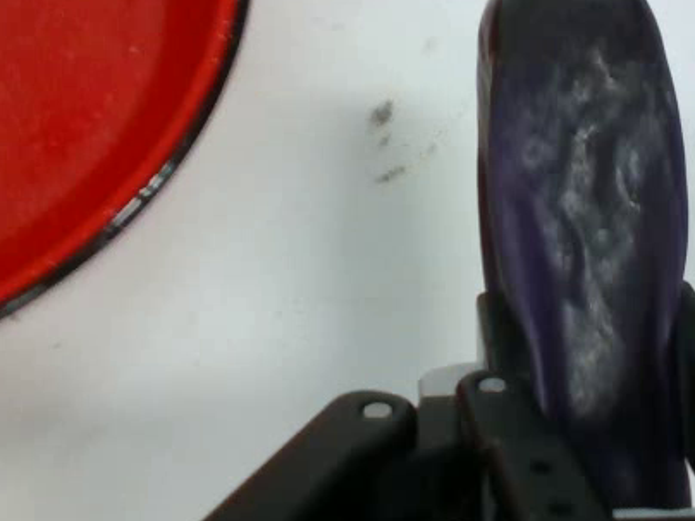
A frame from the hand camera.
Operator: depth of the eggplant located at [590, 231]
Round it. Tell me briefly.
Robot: The camera is 17 cm from the eggplant located at [590, 231].
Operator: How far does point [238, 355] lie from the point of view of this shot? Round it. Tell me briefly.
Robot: The depth is 31 cm.
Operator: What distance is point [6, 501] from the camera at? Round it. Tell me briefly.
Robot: I'd say 30 cm.
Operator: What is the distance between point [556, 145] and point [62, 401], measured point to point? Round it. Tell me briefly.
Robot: Best guess: 18 cm.
